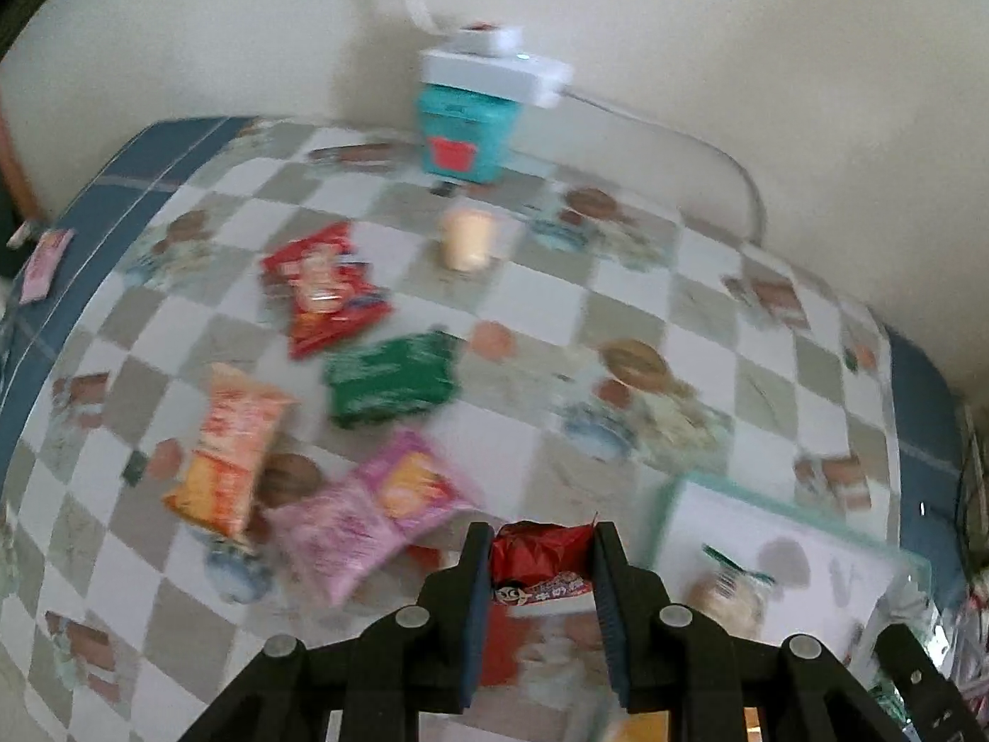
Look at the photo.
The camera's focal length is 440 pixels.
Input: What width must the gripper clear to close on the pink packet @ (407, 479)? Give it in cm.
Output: 4.9 centimetres
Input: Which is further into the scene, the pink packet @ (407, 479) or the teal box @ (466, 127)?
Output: the teal box
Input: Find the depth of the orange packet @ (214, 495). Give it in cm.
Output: 18.5 centimetres
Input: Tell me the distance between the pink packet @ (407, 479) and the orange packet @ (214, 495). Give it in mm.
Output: 112 millimetres
